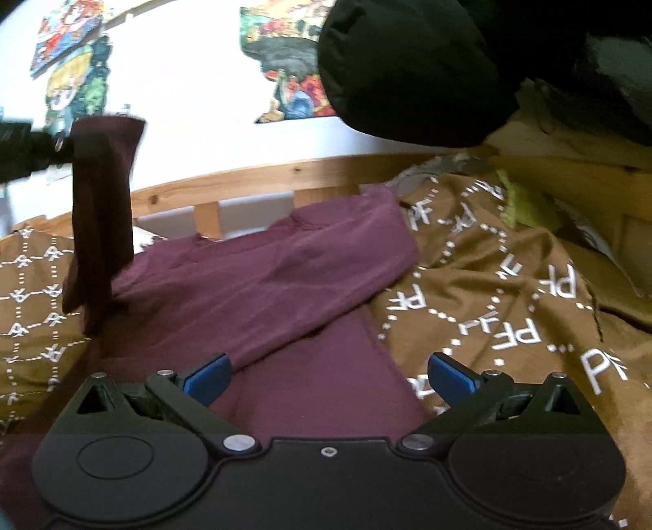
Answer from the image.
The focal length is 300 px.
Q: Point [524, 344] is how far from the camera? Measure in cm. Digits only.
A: 17.0
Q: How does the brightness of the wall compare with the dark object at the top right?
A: The wall is very bright and nearly washed out, while the dark object shows little detail.
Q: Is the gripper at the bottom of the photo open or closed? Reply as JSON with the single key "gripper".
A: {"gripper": "open"}
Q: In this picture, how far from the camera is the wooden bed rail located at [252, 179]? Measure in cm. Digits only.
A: 55.2
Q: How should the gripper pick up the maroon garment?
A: Pinch a loose fold of the fabric and lift it slowly so it doesn't snag on the bedding.
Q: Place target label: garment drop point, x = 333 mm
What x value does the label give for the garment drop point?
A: 333 mm
